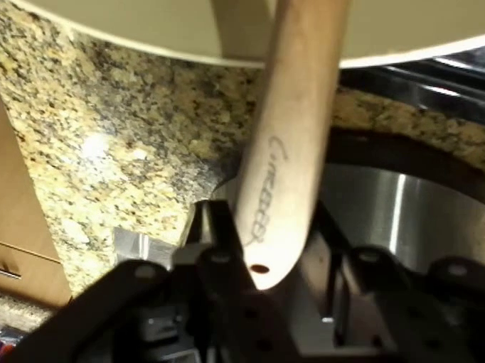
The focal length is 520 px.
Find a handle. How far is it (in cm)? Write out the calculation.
Pixel: (280, 175)
Edge pixels: (262, 101), (330, 113)
Apparent size = √((330 − 262)² + (113 − 101)²) = 69 px
True size ≈ 1.9 cm
Depth = focal length × true size ÷ apparent size = 520 × 1.9 ÷ 69 = 14.3 cm
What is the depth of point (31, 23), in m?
0.36
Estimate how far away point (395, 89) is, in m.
0.23
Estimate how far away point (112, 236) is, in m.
0.66
